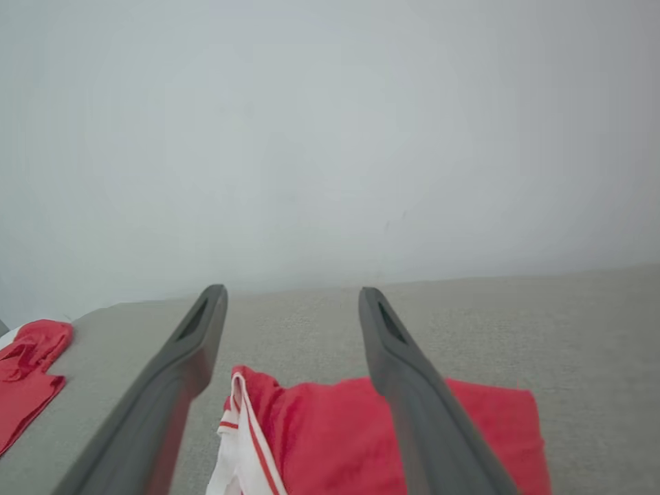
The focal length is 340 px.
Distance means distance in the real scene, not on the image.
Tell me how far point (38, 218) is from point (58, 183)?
0.149m

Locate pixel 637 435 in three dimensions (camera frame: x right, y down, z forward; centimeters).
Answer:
(19.1, 11.6, 21.0)

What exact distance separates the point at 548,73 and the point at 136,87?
640mm

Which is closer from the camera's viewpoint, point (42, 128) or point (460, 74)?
point (460, 74)

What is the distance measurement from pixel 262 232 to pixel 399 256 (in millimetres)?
263

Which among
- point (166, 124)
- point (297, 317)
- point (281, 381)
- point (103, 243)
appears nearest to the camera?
point (281, 381)

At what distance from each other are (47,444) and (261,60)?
57.0 cm

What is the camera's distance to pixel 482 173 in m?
0.529

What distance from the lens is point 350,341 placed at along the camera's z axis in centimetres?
34.7

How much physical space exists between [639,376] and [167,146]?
712 millimetres

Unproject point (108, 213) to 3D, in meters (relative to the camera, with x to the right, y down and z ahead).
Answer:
(-0.508, -0.080, 0.736)

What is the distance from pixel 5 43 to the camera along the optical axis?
0.612m

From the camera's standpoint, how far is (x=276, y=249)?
2.205 ft

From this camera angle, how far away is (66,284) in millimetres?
887

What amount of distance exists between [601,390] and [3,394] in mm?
623

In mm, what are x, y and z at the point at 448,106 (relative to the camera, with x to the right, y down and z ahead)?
(163, -195, 502)

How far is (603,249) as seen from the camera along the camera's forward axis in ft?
1.757

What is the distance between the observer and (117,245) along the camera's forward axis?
0.774m

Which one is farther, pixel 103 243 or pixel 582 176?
pixel 103 243

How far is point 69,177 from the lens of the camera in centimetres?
71.8

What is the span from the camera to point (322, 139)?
0.561 metres

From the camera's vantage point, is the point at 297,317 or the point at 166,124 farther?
the point at 166,124

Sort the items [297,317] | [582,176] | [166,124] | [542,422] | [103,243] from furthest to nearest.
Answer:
[103,243]
[166,124]
[582,176]
[297,317]
[542,422]
